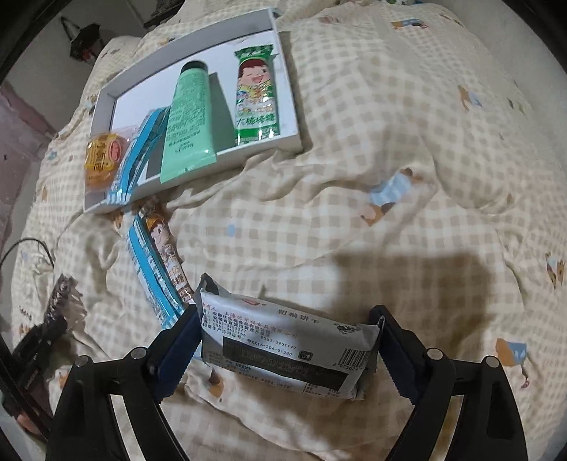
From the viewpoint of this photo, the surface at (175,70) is 8.7 inches away.
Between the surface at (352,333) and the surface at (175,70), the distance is 13.4 inches.
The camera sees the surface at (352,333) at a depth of 3.2 inches.
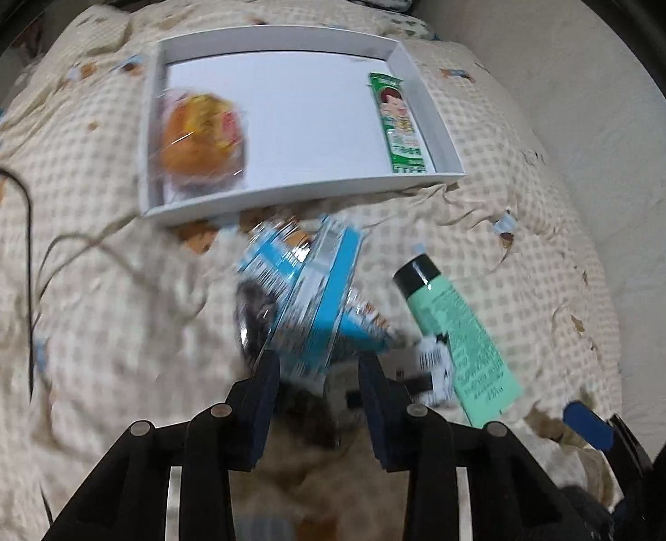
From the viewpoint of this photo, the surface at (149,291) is 5.7 inches away.
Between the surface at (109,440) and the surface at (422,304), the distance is 8.9 inches.
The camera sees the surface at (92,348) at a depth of 4.2 inches.
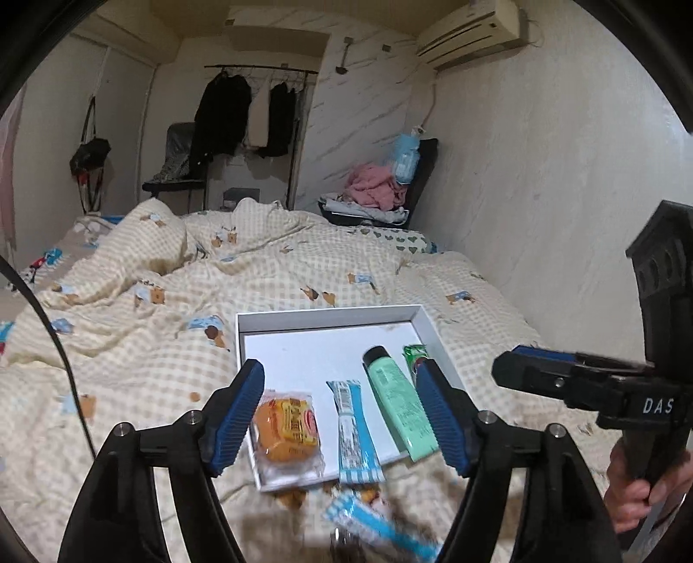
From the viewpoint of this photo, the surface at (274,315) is 12.5 inches away.
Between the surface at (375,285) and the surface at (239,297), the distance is 12.0 inches.
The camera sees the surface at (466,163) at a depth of 39.6 inches.
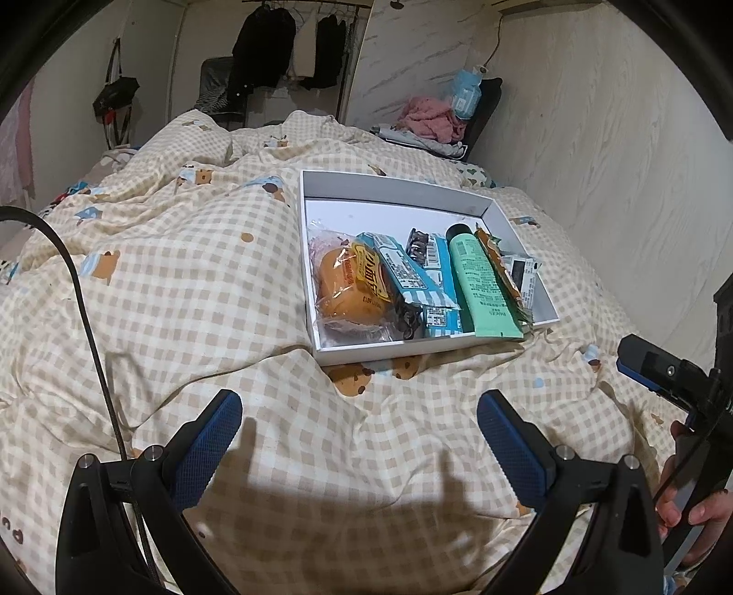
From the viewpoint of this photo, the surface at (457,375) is 9.4 inches away.
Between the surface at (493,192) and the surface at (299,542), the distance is 35.0 inches.
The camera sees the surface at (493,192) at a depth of 28.4 inches.
